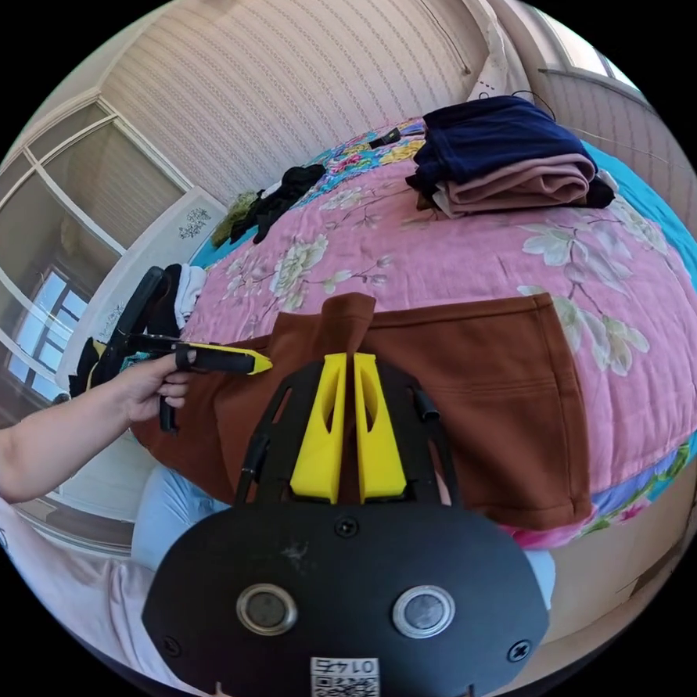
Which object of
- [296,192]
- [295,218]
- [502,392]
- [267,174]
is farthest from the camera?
[267,174]

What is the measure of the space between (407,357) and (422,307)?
75 millimetres

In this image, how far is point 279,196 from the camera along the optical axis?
38.93 inches

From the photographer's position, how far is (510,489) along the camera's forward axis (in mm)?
142

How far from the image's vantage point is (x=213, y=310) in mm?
721

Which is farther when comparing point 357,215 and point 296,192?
point 296,192

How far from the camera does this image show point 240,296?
0.668m

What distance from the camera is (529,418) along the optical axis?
0.164m

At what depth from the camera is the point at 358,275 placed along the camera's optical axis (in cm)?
39.8

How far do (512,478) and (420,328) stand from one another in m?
0.197

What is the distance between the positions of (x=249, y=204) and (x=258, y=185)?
81.0 centimetres

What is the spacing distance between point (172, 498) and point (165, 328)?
743mm

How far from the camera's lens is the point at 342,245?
49.8 centimetres

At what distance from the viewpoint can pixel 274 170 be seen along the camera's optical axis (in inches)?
67.86

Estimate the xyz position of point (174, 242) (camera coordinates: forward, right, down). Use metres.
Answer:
(1.512, -1.612, -1.002)

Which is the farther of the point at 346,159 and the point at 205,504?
the point at 346,159

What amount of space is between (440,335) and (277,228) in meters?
0.839

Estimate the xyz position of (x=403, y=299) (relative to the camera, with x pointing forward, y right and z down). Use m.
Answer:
(0.320, 0.083, -0.074)

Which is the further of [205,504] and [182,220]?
[182,220]

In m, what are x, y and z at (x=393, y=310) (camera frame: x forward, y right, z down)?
(0.317, 0.067, -0.056)

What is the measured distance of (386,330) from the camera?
11.20 inches

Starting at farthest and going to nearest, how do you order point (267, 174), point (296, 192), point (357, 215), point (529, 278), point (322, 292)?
point (267, 174) > point (296, 192) > point (357, 215) > point (322, 292) > point (529, 278)

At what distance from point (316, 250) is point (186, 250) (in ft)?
6.258
